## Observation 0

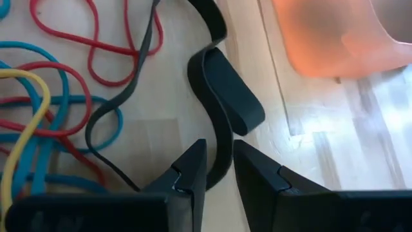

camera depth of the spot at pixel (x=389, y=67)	19.0 centimeters.
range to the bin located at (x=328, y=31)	14.4 centimeters.
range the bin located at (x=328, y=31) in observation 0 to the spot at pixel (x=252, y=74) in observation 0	5.9 centimeters.
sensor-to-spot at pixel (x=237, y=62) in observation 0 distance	15.5 centimeters.
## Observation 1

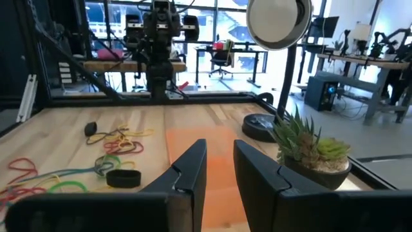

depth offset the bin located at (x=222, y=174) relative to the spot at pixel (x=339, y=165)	6.9 centimeters.
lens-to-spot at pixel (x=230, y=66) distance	458.1 centimeters.
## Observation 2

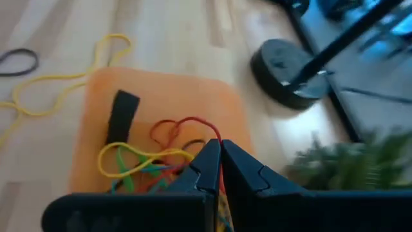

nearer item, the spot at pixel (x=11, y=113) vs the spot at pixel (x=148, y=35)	The spot at pixel (x=11, y=113).
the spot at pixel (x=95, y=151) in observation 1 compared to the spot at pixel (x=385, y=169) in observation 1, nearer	The spot at pixel (x=95, y=151) in observation 1.
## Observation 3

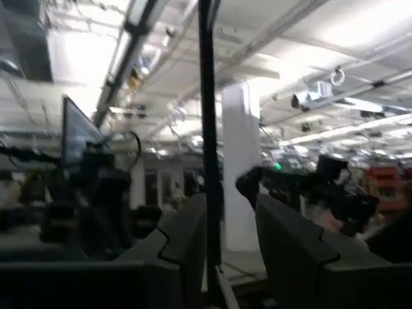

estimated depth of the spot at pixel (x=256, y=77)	377.4 centimeters.
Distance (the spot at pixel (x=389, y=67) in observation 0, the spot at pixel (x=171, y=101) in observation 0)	20.3 centimeters.
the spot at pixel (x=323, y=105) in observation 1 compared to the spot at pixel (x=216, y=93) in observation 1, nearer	The spot at pixel (x=216, y=93) in observation 1.
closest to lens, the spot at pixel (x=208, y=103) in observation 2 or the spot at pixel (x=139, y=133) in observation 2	The spot at pixel (x=139, y=133) in observation 2.
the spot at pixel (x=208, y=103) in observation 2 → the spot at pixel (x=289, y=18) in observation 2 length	36.2 centimeters.
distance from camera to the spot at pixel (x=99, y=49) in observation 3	328.0 centimeters.
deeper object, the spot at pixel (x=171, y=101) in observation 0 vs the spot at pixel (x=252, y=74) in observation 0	The spot at pixel (x=252, y=74) in observation 0.
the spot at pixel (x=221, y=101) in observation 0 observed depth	12.3 centimeters.
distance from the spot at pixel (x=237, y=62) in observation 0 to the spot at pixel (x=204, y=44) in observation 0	2.7 centimeters.
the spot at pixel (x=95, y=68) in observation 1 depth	168.6 centimeters.
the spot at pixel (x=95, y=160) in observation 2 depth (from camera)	18.6 centimeters.
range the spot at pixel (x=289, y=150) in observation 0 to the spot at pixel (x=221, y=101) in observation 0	7.1 centimeters.
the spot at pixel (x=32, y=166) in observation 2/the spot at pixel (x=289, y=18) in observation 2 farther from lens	The spot at pixel (x=289, y=18) in observation 2.
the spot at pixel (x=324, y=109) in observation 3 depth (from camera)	458.0 centimeters.
